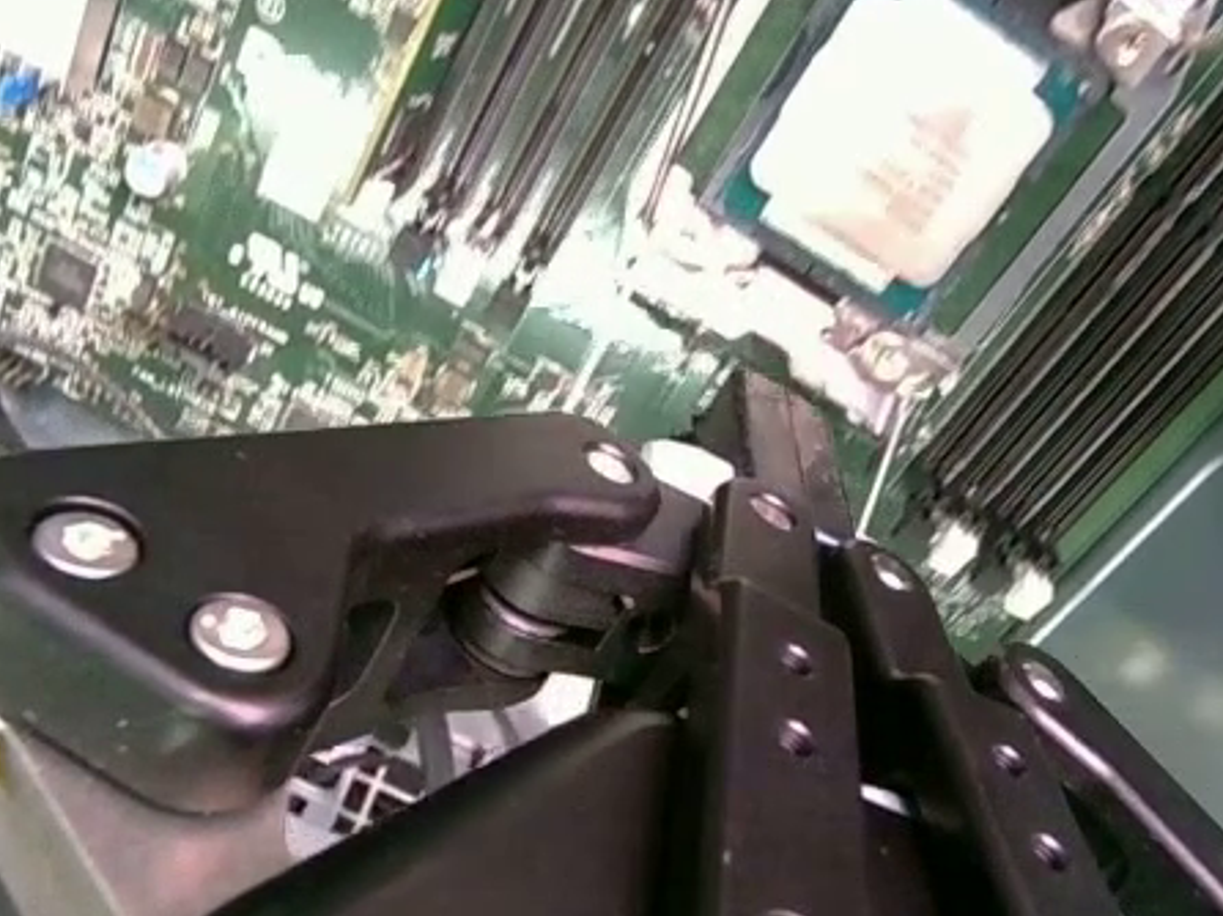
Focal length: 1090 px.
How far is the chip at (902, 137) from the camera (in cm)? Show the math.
Real span: about 4.9 cm
Opposite edges: (817, 257), (984, 23)
Apparent span = sqrt((984 - 817)^2 + (257 - 23)^2) = 287 px
Depth = focal length * real span / apparent span = 1090 * 4.9 / 287 = 18.6 cm
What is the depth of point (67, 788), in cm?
6.7
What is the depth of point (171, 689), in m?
0.065
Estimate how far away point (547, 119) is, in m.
0.202
